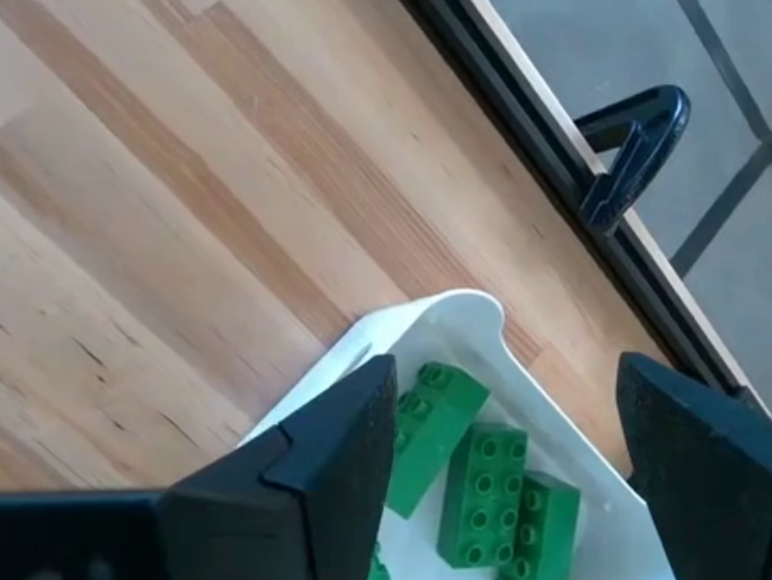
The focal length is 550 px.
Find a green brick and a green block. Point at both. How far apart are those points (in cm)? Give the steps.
Green brick: pixel (543, 525), depth: about 25.9 cm
Green block: pixel (478, 519), depth: about 25.5 cm
Offset across the image: about 3.1 cm
Depth offset = 25.9 - 25.5 = 0.4 cm
Distance = sqrt(offset across the image^2 + depth offset^2) = sqrt(3.1^2 + 0.4^2) = 3.1 cm
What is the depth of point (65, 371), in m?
0.21
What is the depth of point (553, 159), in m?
0.29
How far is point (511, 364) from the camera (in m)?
0.23
